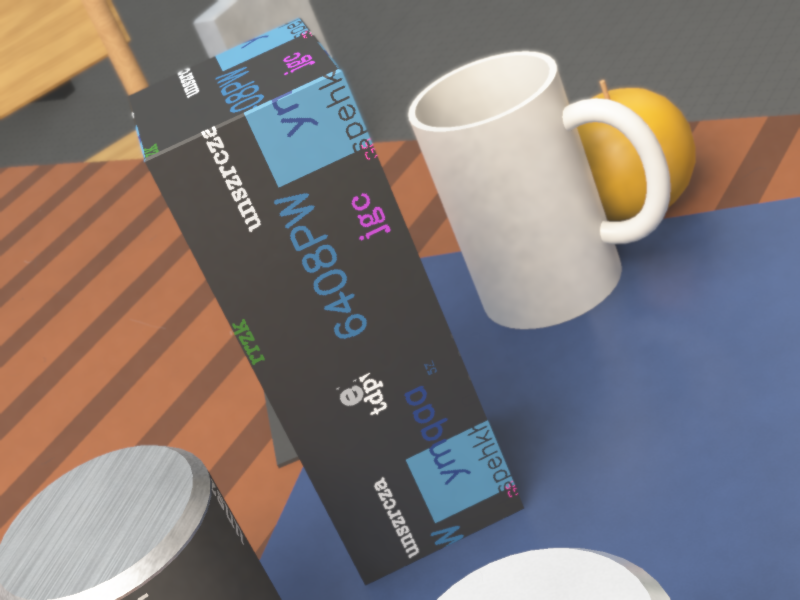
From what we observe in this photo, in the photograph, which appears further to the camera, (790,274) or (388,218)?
(790,274)

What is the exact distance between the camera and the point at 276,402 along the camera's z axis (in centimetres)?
46.4

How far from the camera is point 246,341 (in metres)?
0.45

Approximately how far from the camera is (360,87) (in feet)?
9.30

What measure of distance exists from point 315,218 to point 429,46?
8.219 feet

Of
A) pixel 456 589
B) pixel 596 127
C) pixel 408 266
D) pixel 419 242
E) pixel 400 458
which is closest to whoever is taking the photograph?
pixel 456 589

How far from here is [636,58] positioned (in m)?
2.47

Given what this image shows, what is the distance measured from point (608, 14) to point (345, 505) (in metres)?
2.33

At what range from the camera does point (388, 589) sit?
0.50 meters

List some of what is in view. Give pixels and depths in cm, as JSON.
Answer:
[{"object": "mug", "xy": [530, 186], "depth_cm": 57.2}]

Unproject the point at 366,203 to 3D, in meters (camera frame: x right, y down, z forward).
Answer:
(-0.011, -0.032, 0.440)

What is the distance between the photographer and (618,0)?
2722 millimetres

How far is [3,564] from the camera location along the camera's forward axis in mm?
409

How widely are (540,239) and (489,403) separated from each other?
0.246ft

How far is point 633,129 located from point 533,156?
4.3 cm

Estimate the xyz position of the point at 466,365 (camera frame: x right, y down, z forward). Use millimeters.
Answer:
(30, 30, 606)

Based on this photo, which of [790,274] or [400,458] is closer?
[400,458]

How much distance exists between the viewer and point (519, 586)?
0.31 m
